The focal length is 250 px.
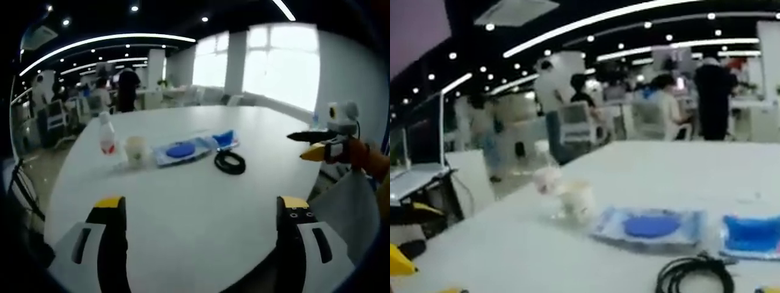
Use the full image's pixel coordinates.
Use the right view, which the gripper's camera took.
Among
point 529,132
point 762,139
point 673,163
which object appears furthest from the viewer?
point 529,132

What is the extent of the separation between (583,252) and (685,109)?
2.676 meters

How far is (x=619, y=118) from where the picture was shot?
3.869 m

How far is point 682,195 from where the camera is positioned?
54.5 centimetres

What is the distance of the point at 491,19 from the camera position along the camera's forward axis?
3.066 meters

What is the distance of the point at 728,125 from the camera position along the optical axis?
2.447m

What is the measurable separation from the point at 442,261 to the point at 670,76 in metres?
3.067

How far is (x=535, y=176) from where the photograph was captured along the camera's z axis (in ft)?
1.768

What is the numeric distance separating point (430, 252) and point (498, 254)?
0.209 meters

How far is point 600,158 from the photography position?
1.004m

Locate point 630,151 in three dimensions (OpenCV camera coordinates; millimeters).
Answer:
(195, 21, 1042)

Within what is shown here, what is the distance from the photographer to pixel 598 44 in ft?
17.689

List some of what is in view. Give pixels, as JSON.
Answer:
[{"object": "cable", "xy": [694, 289]}]

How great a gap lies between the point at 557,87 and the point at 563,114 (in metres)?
0.787

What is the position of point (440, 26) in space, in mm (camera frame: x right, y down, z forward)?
(-408, -353, 547)

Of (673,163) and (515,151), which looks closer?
(673,163)

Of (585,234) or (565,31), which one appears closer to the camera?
(585,234)

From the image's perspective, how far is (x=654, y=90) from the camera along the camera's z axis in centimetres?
268.7
